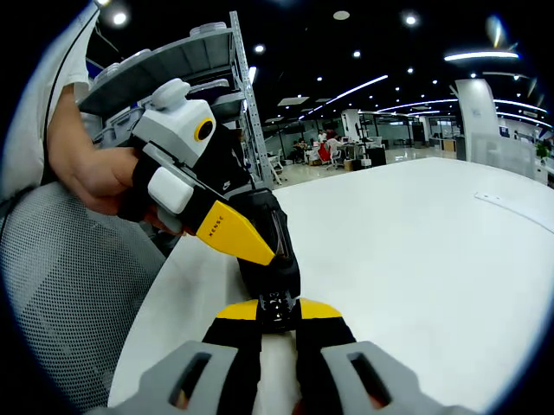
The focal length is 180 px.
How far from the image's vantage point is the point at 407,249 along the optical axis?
0.525 ft

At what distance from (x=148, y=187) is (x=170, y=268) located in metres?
0.18

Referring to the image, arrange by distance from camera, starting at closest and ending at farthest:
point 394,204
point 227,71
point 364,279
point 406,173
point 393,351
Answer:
point 393,351, point 364,279, point 394,204, point 406,173, point 227,71

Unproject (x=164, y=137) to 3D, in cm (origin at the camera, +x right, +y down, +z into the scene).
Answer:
(-9.9, -6.6, 12.3)

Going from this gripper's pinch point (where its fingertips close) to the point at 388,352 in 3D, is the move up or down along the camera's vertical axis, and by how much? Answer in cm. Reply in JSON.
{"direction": "down", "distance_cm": 2.4}

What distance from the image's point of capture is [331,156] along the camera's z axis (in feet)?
14.87

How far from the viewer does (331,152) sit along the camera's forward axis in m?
4.46

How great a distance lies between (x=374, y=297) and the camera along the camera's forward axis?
120mm

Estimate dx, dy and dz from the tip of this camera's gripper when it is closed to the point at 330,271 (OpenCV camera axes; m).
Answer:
(0.044, -0.006, 0.041)

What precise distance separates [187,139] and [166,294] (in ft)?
0.57

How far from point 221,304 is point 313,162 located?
5.38 m

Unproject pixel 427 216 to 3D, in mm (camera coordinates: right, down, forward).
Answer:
(218, 4, 206)

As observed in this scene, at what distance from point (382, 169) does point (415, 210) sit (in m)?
0.38

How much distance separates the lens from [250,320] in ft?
0.26

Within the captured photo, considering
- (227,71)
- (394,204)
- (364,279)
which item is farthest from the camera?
(227,71)

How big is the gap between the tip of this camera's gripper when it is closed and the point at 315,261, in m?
0.07

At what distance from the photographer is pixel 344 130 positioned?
5.18 metres

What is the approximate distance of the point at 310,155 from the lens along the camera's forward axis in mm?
5178

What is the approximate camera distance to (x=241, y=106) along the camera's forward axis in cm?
102.4

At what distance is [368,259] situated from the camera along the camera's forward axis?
16.6cm

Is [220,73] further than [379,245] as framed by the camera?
Yes

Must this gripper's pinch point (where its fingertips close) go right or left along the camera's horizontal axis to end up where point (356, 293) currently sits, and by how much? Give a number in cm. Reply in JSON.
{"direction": "right", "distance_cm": 5.8}

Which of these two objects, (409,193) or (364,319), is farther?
(409,193)

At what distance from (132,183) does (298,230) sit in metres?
0.22

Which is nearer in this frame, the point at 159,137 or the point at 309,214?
the point at 159,137

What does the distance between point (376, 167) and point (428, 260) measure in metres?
0.57

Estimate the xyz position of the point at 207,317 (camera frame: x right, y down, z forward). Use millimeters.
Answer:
(-65, 92, 134)
